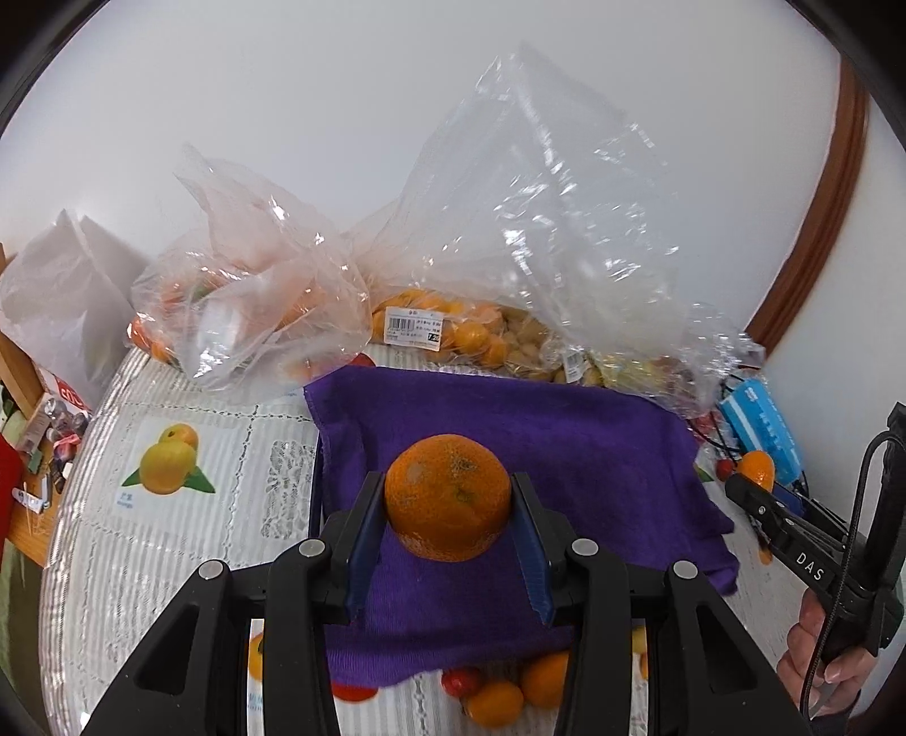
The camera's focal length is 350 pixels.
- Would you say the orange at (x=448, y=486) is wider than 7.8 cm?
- No.
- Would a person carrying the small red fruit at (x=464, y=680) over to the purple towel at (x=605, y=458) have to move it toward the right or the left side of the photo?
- Right.
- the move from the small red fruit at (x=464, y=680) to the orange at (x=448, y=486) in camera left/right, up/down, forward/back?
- 0.9 cm to the left, 13.2 cm up, 4.4 cm back.
